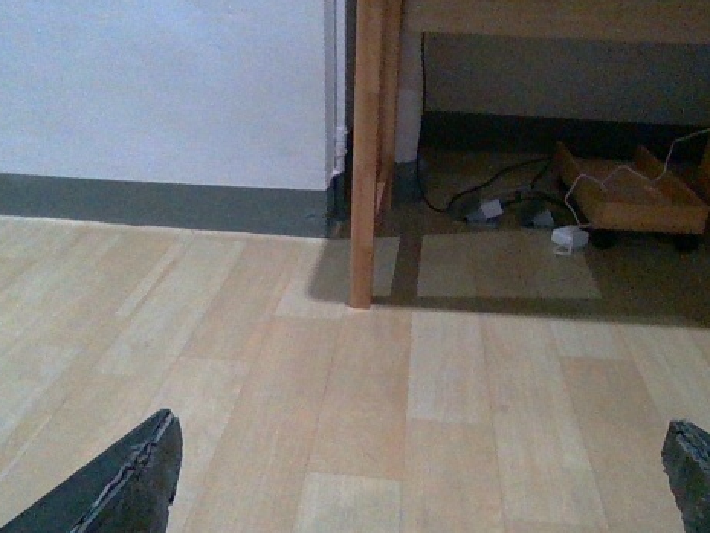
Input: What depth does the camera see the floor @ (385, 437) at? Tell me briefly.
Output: About 813mm from the camera.
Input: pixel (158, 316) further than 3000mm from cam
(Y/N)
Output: N
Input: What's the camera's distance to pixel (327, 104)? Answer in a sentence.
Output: It's 1125mm away.
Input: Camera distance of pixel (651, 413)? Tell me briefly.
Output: Close to 865mm.
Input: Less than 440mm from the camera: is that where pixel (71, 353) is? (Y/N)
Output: N
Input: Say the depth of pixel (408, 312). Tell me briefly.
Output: 1095mm or so.
